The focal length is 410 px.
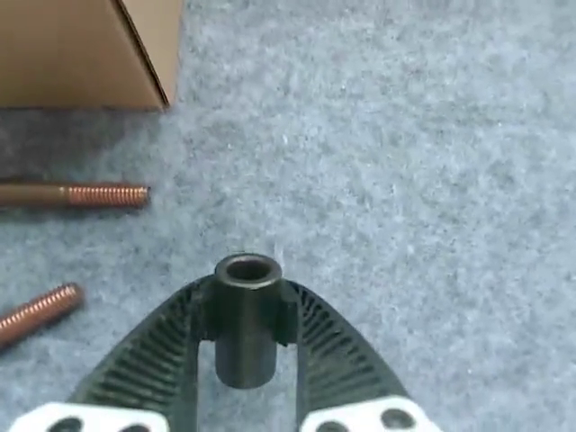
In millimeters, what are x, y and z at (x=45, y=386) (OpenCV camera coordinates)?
(-76, 57, 132)

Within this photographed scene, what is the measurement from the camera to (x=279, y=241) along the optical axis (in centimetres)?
14.6

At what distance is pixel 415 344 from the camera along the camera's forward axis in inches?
5.38

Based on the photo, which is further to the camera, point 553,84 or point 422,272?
point 553,84

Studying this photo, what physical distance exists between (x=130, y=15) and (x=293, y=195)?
7.7 centimetres

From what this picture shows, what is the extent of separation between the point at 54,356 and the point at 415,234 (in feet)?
0.423

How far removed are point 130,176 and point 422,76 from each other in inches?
4.76

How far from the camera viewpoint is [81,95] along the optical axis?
0.495 feet

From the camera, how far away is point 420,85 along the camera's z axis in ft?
0.540

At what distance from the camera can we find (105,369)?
0.275 ft

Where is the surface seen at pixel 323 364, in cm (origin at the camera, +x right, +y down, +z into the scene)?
(0.9, 3.3, 8.8)

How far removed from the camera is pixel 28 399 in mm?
131

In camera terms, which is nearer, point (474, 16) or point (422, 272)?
point (422, 272)

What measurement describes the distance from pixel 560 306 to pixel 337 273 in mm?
76

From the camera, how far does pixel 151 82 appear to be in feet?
0.476

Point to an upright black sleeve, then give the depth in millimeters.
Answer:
[245,316], 105 millimeters

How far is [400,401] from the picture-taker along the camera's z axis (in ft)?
0.259
